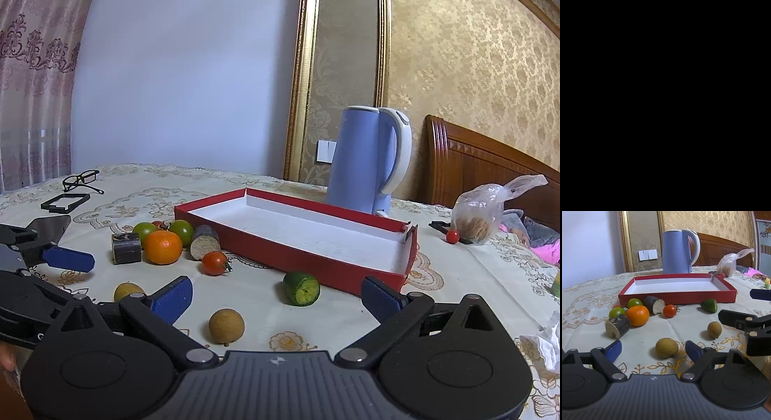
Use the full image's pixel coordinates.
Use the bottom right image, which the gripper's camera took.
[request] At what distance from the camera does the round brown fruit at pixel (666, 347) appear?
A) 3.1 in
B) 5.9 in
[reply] B
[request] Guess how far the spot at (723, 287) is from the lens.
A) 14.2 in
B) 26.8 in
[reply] A
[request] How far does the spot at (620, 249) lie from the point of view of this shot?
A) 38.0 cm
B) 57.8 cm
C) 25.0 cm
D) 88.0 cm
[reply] D
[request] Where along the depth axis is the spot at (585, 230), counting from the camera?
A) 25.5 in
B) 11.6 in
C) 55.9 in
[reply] A
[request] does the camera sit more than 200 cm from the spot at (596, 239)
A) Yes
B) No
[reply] B
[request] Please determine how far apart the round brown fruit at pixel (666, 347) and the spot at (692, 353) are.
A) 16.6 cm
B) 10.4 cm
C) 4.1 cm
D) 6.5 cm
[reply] C
